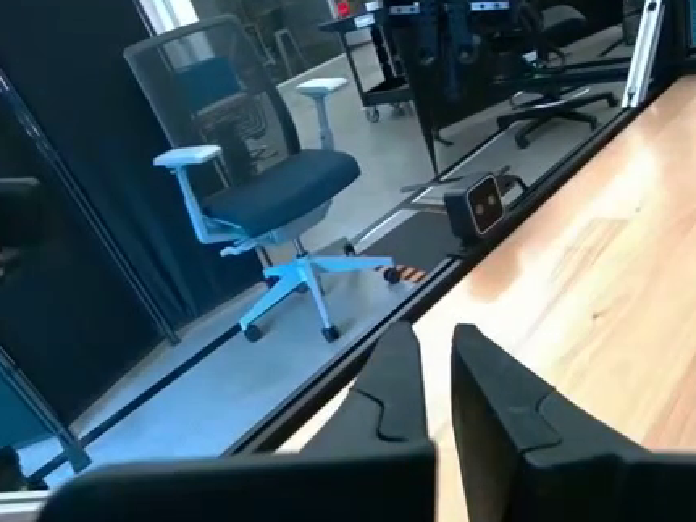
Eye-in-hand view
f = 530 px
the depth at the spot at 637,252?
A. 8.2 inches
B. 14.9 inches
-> B
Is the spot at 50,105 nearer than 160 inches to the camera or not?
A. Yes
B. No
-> A
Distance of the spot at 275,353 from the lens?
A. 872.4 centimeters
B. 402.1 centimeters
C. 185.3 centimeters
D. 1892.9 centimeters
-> C
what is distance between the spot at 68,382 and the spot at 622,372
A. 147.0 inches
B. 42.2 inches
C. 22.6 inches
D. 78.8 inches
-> D
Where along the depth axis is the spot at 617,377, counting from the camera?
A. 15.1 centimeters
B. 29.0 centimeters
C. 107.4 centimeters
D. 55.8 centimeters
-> B
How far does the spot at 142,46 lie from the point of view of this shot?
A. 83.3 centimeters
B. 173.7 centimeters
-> B
